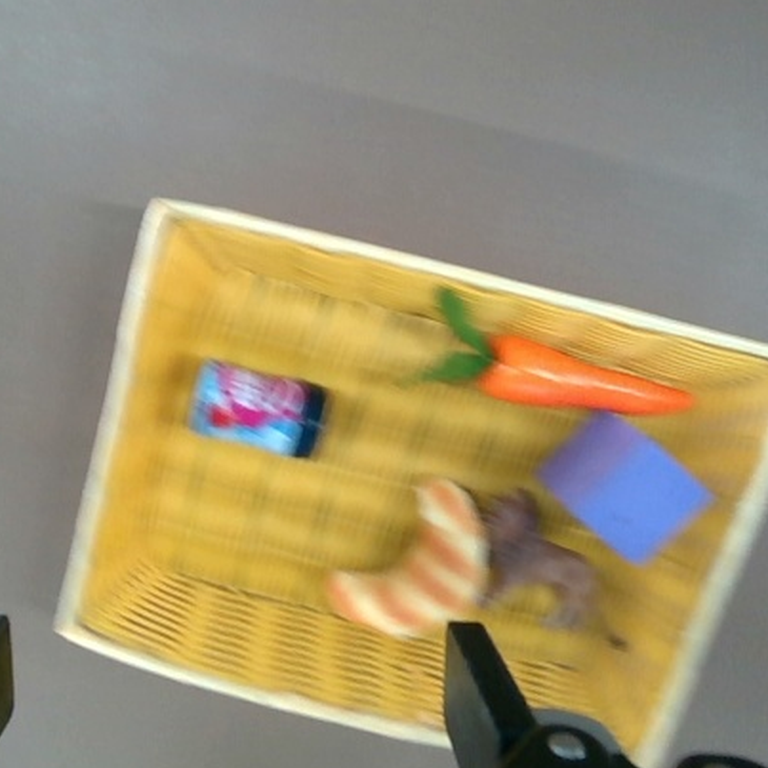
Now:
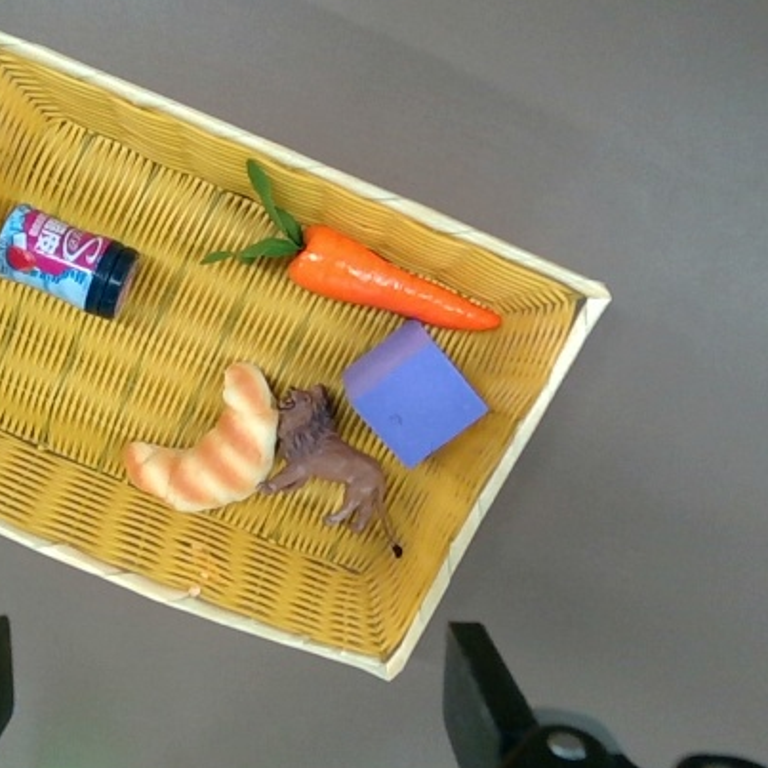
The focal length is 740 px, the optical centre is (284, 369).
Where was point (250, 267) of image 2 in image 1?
[433, 383]
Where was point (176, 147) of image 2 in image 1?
[356, 282]
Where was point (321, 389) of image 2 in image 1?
[521, 493]
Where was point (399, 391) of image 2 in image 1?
[619, 491]
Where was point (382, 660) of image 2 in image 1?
hidden
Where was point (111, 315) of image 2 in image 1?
[306, 454]
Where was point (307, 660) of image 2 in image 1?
hidden
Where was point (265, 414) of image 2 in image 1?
[474, 529]
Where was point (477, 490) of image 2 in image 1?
[701, 574]
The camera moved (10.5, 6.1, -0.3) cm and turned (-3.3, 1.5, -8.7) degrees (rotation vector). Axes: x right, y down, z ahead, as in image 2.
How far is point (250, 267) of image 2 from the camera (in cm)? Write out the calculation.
Match in image 1: (433, 383)
Lens distortion: small
Without the rotation = (433, 383) rotated by (3.3, -1.5, 8.7) degrees = (412, 361)
Disparity in x = 412 - 250 = 162 px
Pixels from centre = 412 - 284 = 128 px
Depth = (focal length × move right - pixels from centre × move ahead) / disparity = (740 × 10.5 - 128 × (-0.3)) / 162 = (7770 - (-38.4)) / 162 = 7808.4 / 162 = 48.2 cm
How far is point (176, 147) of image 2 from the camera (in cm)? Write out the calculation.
Match in image 1: (356, 282)
Lens distortion: small
Without the rotation = (356, 282) rotated by (3.3, -1.5, 8.7) degrees = (353, 249)
Disparity in x = 353 - 176 = 177 px
Pixels from centre = 353 - 284 = 69 px
Depth = (focal length × move right - pixels from centre × move ahead) / disparity = (740 × 10.5 - 69 × (-0.3)) / 177 = (7770 - (-20.7)) / 177 = 7790.7 / 177 = 44.0 cm
